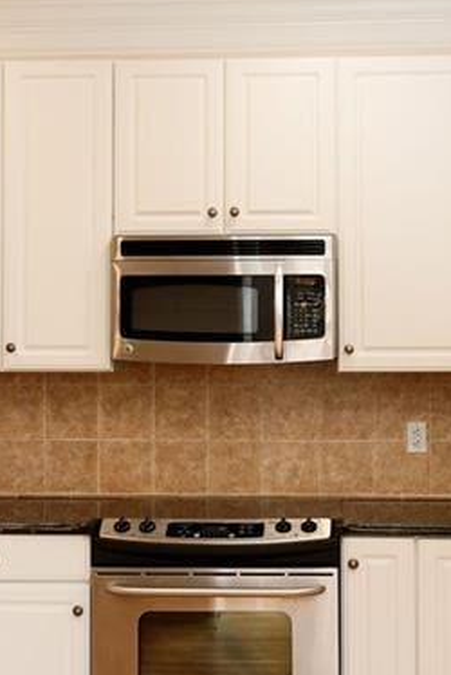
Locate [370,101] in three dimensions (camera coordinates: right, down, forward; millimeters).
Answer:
(470, -762, 3412)

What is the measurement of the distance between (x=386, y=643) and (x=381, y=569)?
8.8 inches

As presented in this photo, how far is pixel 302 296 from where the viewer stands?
3.36 meters

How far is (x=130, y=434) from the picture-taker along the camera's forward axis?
12.4 ft

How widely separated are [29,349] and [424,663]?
1595mm

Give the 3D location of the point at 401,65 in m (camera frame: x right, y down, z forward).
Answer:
(0.57, -0.88, 3.40)

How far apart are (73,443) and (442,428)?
1.31m

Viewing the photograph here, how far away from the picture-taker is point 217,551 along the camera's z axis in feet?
10.4

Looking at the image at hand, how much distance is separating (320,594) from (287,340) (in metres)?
0.79

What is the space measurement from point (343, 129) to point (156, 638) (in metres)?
1.70

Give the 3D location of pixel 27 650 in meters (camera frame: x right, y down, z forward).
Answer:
(-0.60, 0.95, 3.27)

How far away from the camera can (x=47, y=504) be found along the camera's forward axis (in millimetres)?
3661

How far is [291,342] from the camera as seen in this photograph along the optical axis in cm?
335

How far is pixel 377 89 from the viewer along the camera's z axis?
11.2 ft

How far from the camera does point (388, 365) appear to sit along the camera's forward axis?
3401mm

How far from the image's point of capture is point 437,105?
3.39 m

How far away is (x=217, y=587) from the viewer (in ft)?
10.4

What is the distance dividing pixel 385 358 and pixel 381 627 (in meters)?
0.83

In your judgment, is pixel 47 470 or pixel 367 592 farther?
pixel 47 470
